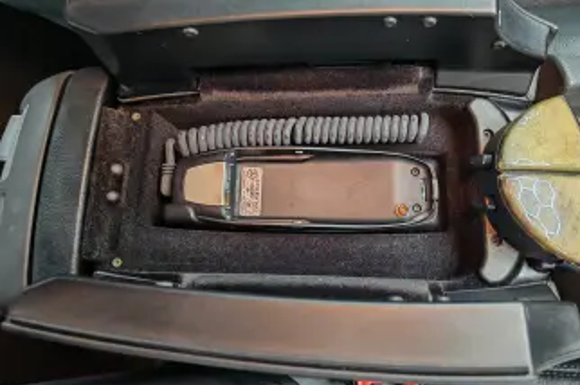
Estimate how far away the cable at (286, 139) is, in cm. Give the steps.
Edges: (161, 169), (427, 113)
Real size: about 19.6 cm
Size in pixels = sqrt((427 - 161)^2 + (169 - 113)^2) = 272 px
Focal length: about 490 px
Depth = focal length * real size / size in pixels = 490 * 19.6 / 272 = 35.3 cm
